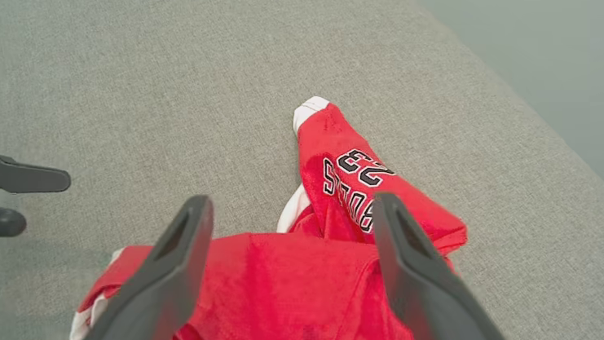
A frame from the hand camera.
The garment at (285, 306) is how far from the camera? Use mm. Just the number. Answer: 198
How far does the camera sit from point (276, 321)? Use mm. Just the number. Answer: 194
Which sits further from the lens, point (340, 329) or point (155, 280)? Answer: point (340, 329)
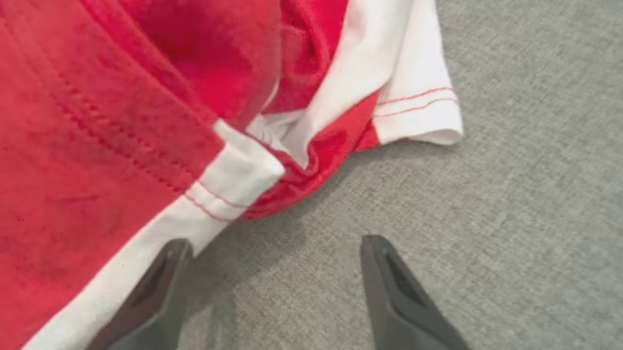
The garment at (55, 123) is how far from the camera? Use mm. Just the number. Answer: 83
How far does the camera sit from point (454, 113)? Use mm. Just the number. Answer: 129
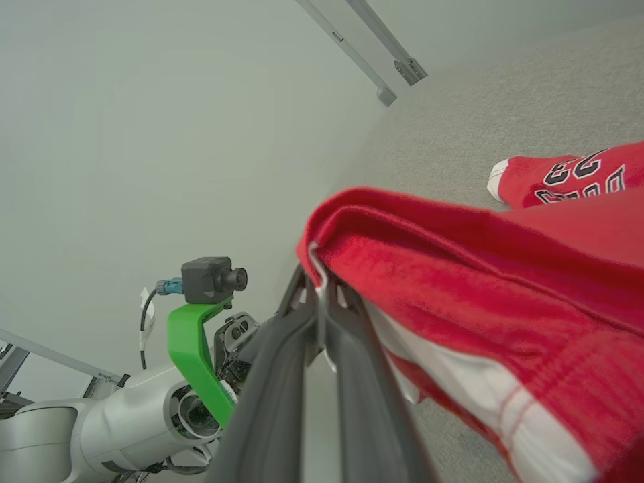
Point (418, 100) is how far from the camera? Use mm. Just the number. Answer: 535
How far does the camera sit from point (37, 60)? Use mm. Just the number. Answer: 683
